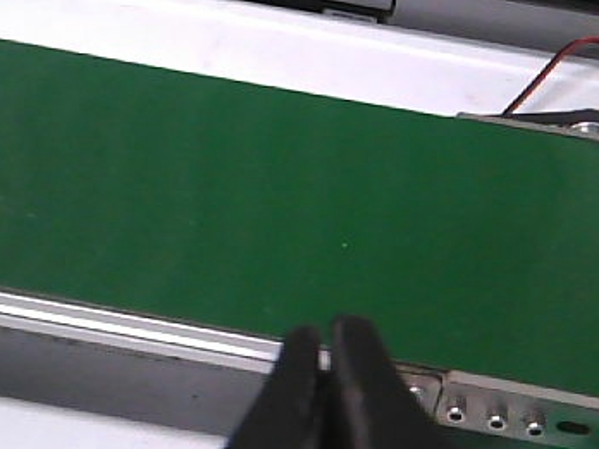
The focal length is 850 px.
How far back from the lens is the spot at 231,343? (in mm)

Estimated at 314 mm.

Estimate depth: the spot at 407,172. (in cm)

Approximately 38.1 cm.

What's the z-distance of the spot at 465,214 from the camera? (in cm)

About 36.6 cm from the camera.

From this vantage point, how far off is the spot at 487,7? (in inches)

Around 22.4 in.

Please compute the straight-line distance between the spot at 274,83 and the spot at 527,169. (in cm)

It's about 19.6 cm.

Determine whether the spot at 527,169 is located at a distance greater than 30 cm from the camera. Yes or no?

Yes.

